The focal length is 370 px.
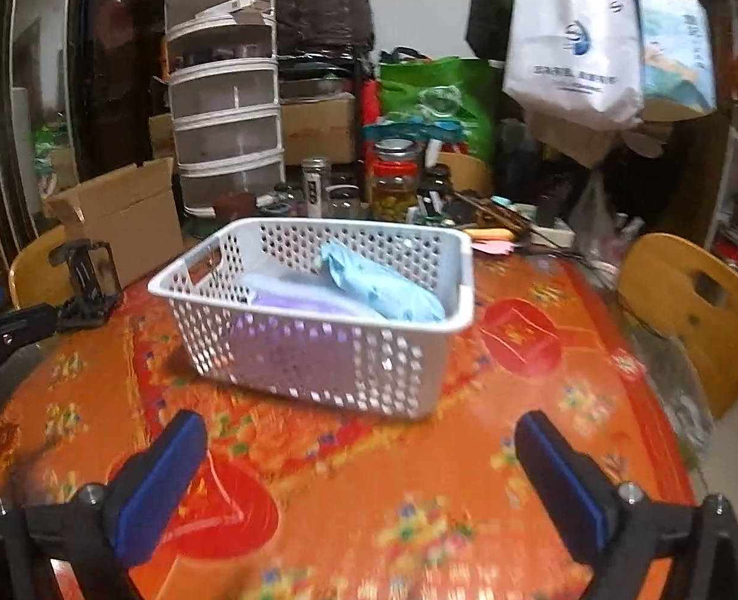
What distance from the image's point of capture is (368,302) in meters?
0.357

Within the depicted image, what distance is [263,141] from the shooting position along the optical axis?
27.62 inches

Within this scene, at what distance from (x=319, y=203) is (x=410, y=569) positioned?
67.9 centimetres

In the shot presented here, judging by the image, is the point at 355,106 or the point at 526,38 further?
the point at 355,106

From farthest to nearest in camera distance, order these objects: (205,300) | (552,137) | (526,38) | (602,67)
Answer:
(552,137) → (526,38) → (602,67) → (205,300)

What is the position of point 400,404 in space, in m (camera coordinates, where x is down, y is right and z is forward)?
(0.094, 0.029, 0.325)

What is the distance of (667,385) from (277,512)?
482mm

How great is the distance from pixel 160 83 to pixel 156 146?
0.246m

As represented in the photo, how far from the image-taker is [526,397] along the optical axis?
1.189ft

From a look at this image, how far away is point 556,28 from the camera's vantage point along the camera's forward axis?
538 mm

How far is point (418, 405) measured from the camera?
0.322 metres

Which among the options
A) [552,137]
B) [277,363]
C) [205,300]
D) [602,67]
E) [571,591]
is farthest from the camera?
[552,137]

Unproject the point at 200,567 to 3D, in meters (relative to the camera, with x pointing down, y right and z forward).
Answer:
(0.204, -0.128, 0.207)

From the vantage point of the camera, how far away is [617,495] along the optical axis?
63 millimetres

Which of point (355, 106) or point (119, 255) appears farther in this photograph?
point (355, 106)

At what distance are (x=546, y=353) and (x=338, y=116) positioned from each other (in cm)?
90.3

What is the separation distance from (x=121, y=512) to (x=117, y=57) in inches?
56.06

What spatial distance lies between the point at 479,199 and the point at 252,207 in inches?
17.90

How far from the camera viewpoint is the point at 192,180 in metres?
0.686

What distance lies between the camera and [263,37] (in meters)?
0.604

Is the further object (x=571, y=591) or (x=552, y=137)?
(x=552, y=137)

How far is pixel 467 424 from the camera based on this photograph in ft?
1.107

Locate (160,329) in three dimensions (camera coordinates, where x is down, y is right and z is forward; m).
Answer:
(0.041, -0.301, 0.475)
